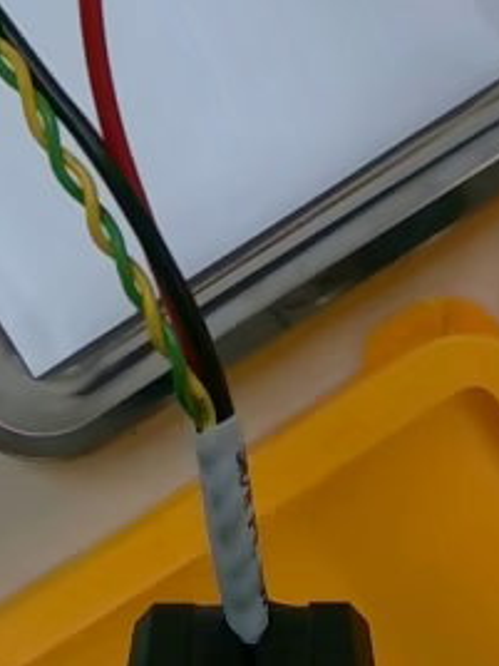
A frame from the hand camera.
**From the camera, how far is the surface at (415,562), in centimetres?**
~35.6 cm.

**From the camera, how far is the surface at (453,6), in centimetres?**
~29.7 cm.

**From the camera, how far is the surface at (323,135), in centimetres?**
~31.3 cm.

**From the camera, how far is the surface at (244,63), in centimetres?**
~30.8 cm.

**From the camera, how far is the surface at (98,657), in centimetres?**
~37.8 cm.

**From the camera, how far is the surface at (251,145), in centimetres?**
~31.6 cm.

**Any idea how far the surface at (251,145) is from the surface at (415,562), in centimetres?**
~15.5 cm.

